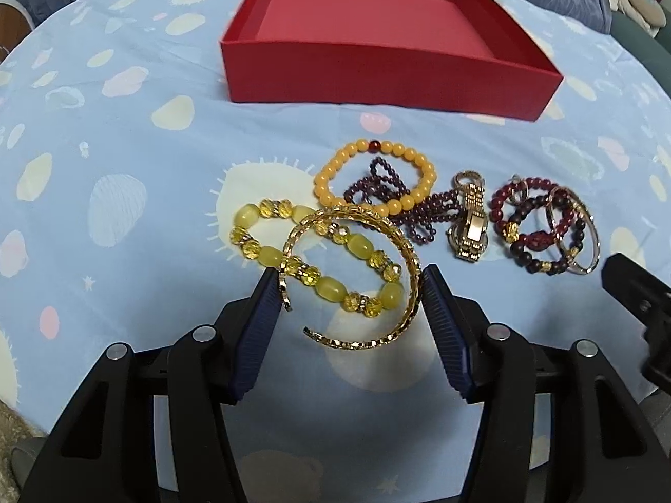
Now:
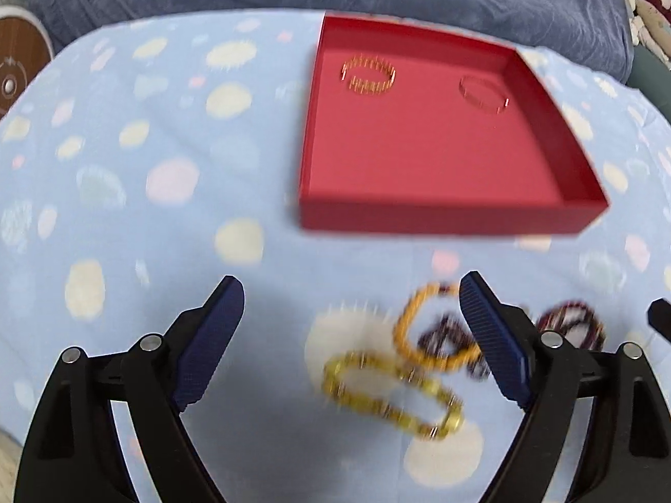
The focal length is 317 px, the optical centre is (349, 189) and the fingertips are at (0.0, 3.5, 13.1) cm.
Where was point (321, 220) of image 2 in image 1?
[246, 85]
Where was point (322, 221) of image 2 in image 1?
[248, 86]
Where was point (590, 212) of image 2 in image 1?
[538, 82]
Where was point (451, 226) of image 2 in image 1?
[386, 98]
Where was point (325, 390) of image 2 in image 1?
[232, 241]
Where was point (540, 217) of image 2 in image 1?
[482, 84]
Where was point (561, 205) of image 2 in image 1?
[498, 62]
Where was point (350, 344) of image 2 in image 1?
[266, 195]
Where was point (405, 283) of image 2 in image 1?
[332, 138]
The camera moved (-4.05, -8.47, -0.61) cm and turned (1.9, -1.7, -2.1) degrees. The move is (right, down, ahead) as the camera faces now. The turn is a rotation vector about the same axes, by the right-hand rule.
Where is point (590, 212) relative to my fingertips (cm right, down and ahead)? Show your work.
Match in image 1: (538, 82)
Lens distortion: too large to triangulate
Depth ≈ 19.4 cm
Right of the camera ≈ 18.8 cm
Down from the camera ≈ 1.8 cm
Offset = (right, down, depth) - fingertips = (18.8, 1.8, 19.4) - (0.0, 3.5, 13.1) = (18.8, -1.7, 6.3) cm
If I closed now, would that point be between the fingertips? no
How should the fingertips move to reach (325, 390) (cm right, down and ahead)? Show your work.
Match in image 1: (232, 241)
Lens distortion: too large to triangulate
Depth ≈ 15.3 cm
Right of the camera ≈ -1.3 cm
Down from the camera ≈ 11.3 cm
Offset = (right, down, depth) - fingertips = (-1.3, 11.3, 15.3) - (0.0, 3.5, 13.1) = (-1.3, 7.8, 2.2) cm
If I closed now, would that point be between the fingertips? no
